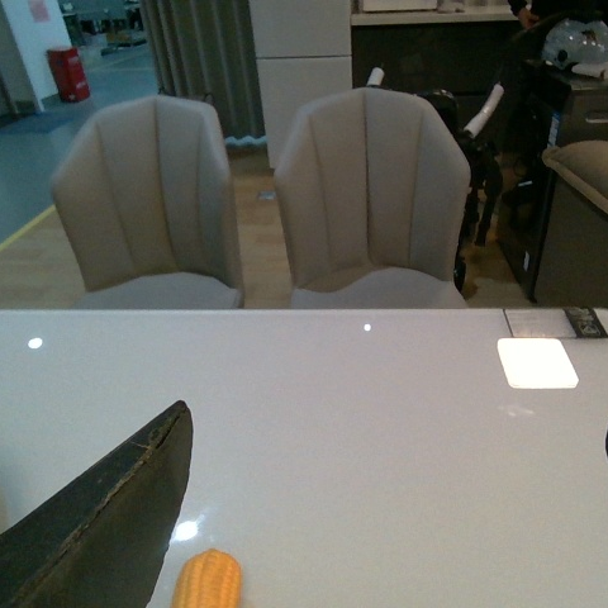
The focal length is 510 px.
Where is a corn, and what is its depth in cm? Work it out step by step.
Location: (208, 582)
Endpoints: (179, 578), (241, 578)
Size in pixels = 241 − 179 = 62 px
Physical size ≈ 4.5 cm
Depth = focal length × physical size ÷ size in pixels = 510 × 4.5 ÷ 62 = 37.0 cm
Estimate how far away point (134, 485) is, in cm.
7.7
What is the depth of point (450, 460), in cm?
54.2
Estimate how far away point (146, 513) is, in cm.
8.1
